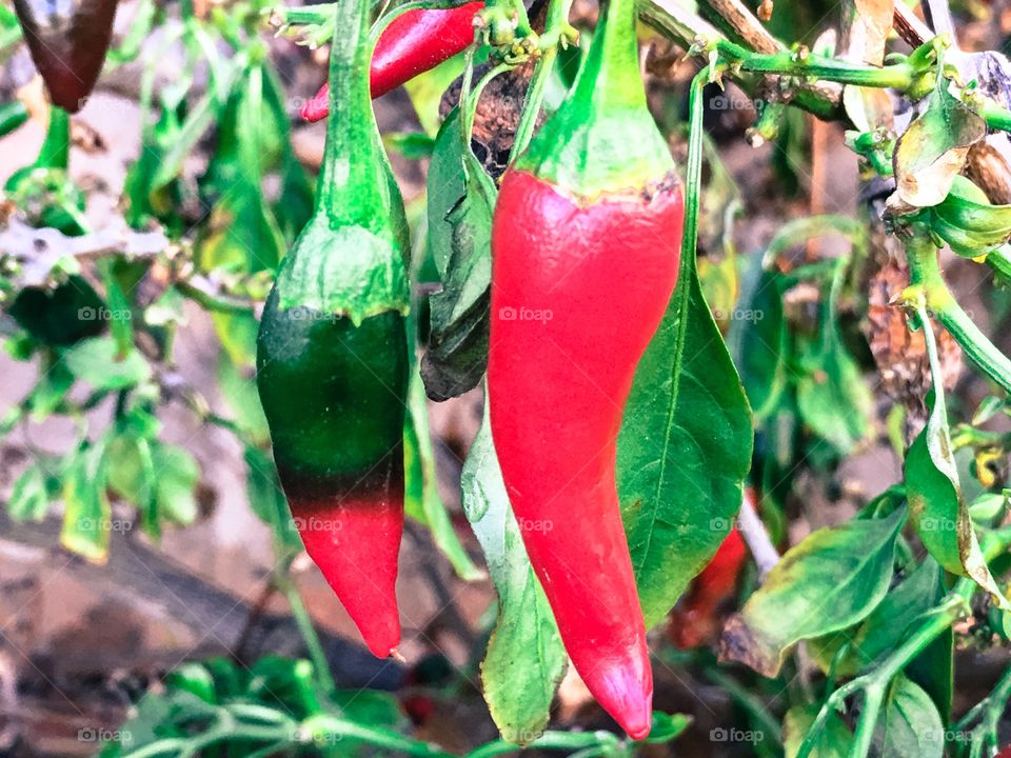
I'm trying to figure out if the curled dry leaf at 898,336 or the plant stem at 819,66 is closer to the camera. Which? The plant stem.
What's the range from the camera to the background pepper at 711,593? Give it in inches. 14.0 inches.
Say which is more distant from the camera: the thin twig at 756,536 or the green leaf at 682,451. The thin twig.
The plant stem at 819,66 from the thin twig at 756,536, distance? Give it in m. 0.130 meters.
